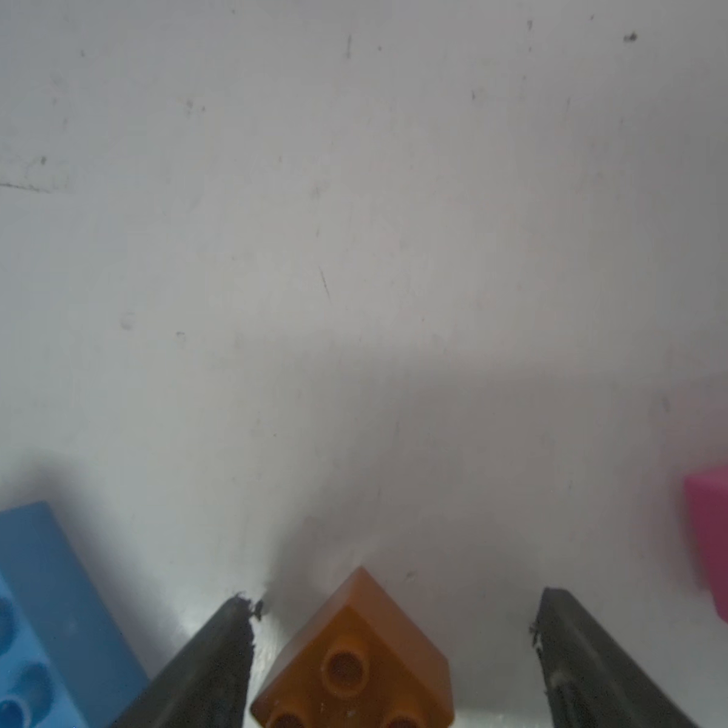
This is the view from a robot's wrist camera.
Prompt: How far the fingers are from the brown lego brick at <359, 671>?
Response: About 0.5 inches.

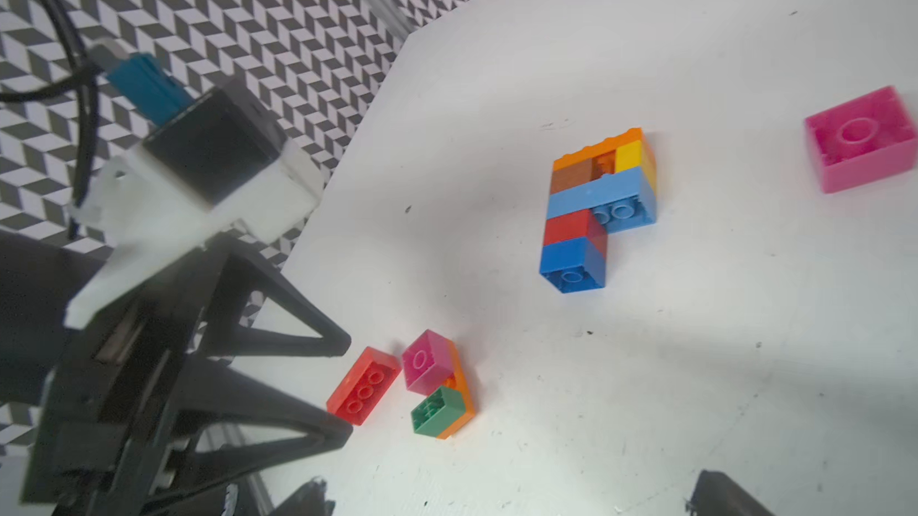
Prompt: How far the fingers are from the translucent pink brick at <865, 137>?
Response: About 8.2 inches.

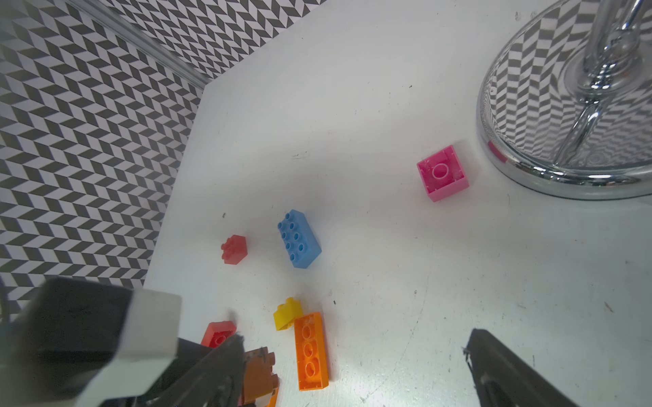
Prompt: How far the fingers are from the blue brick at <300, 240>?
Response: About 6.9 inches.

